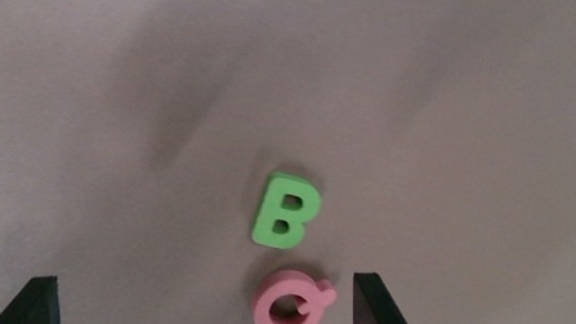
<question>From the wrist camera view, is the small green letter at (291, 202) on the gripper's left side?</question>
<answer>no</answer>
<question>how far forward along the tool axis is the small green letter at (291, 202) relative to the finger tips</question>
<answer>Around 0.053 m to go.</answer>
